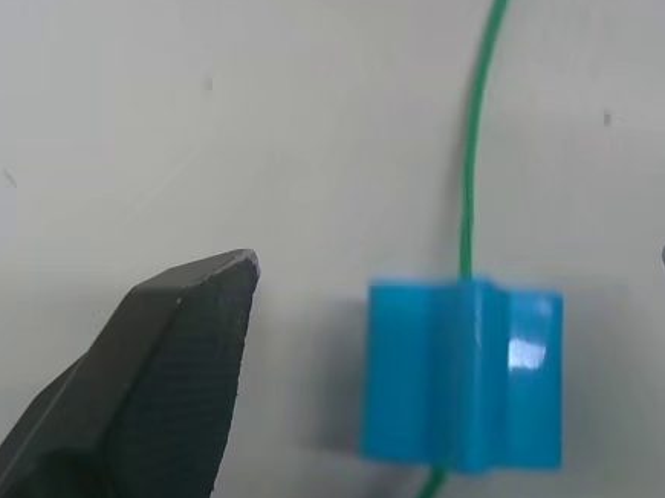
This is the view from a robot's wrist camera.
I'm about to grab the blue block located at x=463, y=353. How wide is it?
Roughly 1.2 in
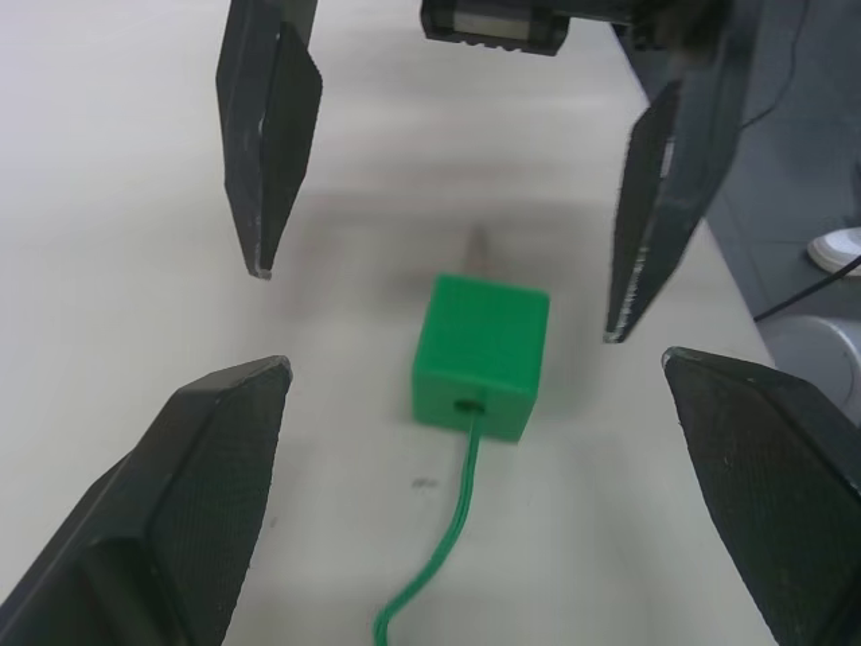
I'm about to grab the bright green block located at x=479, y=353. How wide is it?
Roughly 1.1 in
